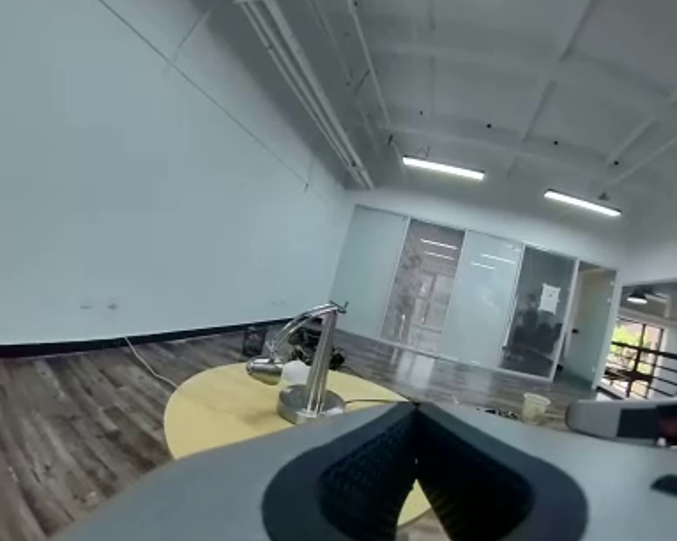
Tell me which of the point at column 623, row 168 and the lamp seen at column 313, row 368 is more distant from the lens.
A: the lamp seen at column 313, row 368
B: the point at column 623, row 168
Answer: B: the point at column 623, row 168
Check whether the distance from the camera to the point at column 290, row 207 is below 8 feet.
A: Yes
B: No
Answer: B: No
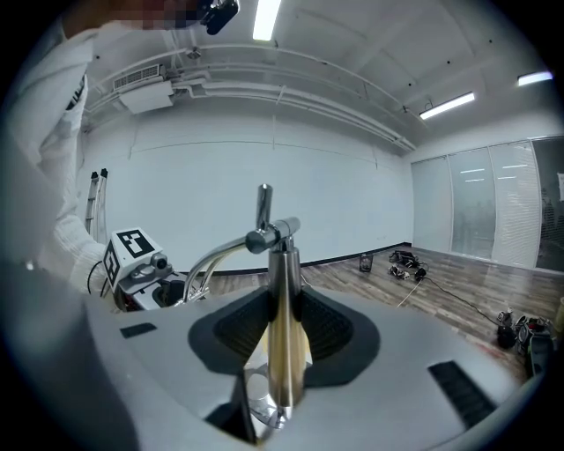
Tell me which of the point at column 261, row 166 and the point at column 378, row 159 is more distant from the lens.
A: the point at column 261, row 166
B: the point at column 378, row 159
Answer: B: the point at column 378, row 159
Check whether the distance from the camera to the point at column 289, row 156 is below 3.5 feet.
A: No
B: Yes
Answer: A: No
